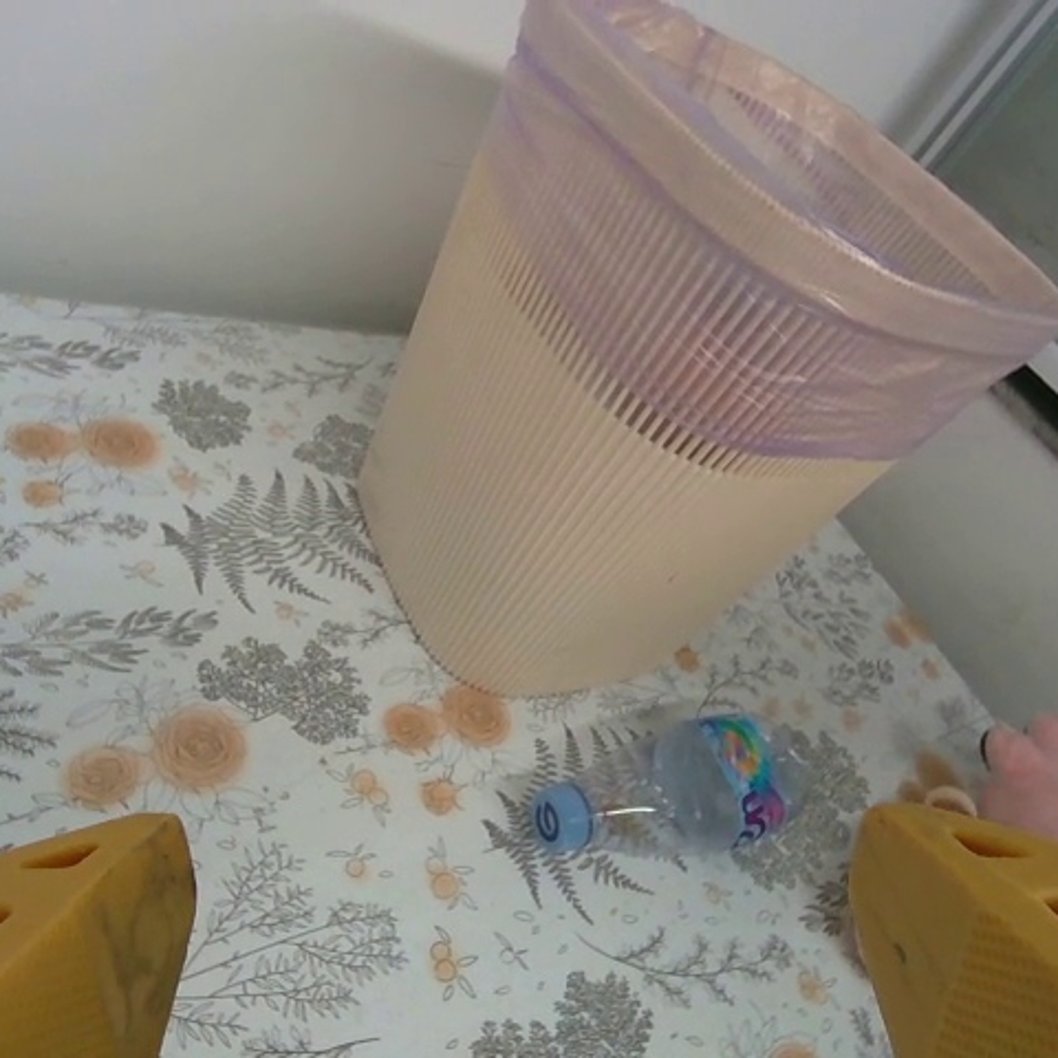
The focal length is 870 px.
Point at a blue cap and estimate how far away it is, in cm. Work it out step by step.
Location: (560, 810)
Opposite edges: (562, 783), (562, 851)
Apparent size = 851 - 783 = 68 px
Real size ≈ 3.2 cm
Depth = focal length · real size / apparent size = 870 · 3.2 / 68 = 40.9 cm
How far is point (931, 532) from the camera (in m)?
0.880
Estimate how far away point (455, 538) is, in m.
0.445
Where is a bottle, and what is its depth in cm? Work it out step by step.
Location: (717, 783)
Opposite edges: (666, 729), (675, 855)
Apparent size = √((675 - 666)² + (855 - 729)²) = 126 px
Real size ≈ 6.7 cm
Depth = focal length · real size / apparent size = 870 · 6.7 / 126 = 46.3 cm
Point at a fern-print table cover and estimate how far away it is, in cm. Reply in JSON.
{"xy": [100, 600], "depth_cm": 41.9}
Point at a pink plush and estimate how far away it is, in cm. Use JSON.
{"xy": [1045, 787], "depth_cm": 54.7}
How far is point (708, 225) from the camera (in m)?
0.298
